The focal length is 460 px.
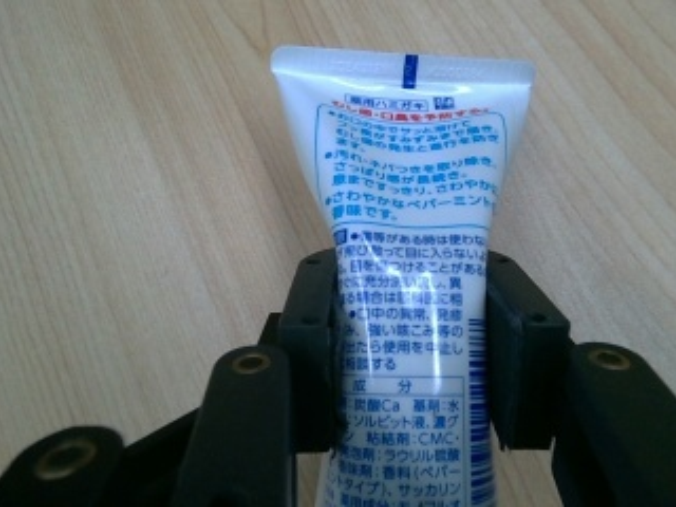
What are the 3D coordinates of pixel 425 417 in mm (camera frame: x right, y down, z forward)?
(15, 28, 77)

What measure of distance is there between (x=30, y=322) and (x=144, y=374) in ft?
0.117

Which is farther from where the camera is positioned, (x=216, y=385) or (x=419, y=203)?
(x=419, y=203)

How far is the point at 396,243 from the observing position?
0.083m

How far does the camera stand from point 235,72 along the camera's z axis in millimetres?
139

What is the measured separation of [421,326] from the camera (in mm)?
80

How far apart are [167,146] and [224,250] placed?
0.119ft

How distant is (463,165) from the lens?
84mm

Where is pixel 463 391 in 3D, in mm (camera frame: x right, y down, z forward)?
(22, 24, 78)

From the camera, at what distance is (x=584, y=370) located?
0.063m

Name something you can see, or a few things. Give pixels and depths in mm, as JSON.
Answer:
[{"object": "white printed plastic tube", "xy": [408, 212], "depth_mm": 84}]

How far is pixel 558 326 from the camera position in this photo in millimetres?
68

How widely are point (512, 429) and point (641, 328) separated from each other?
0.061 metres

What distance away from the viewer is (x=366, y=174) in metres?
0.086

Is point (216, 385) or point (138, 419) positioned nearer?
point (216, 385)

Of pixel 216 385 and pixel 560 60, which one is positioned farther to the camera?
pixel 560 60

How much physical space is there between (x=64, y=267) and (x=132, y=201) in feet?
0.083

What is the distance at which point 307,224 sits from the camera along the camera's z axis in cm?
12.6
